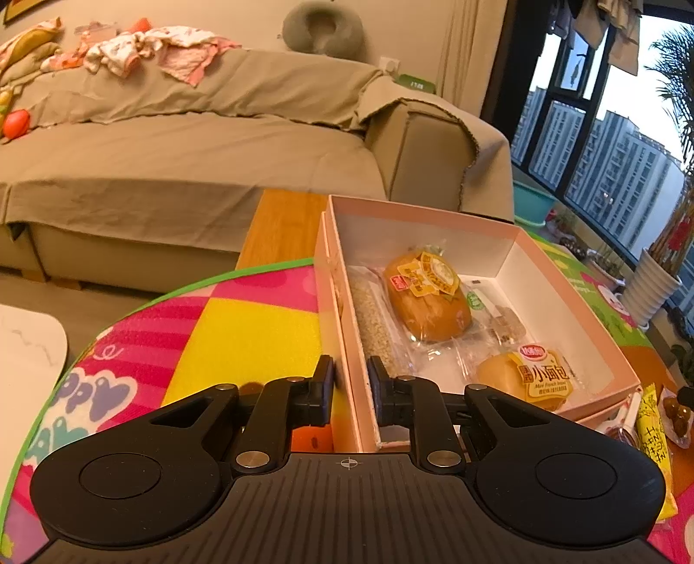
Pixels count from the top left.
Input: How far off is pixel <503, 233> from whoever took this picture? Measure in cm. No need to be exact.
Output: 29 cm.
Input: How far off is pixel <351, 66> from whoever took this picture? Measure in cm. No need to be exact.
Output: 107 cm.
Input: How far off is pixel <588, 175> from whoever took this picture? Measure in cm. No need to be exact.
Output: 220 cm.
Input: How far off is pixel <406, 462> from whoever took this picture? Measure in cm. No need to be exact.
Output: 6 cm.
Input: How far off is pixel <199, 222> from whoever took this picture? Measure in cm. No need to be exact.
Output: 66 cm.
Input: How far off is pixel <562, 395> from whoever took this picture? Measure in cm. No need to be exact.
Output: 17 cm.
